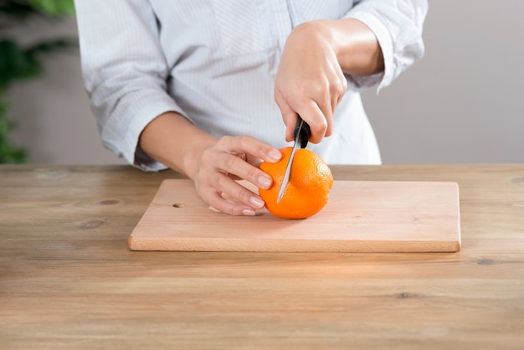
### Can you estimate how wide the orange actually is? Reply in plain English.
The span of the orange from edge to edge is 8.0 cm.

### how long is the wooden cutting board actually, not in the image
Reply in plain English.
The length of the wooden cutting board is about 34.7 cm.

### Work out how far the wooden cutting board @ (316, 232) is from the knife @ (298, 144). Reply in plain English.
The 3D distance between the wooden cutting board @ (316, 232) and the knife @ (298, 144) comes to 10.6 cm.

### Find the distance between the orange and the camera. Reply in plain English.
The orange lies at roughly 114.8 cm from the camera.

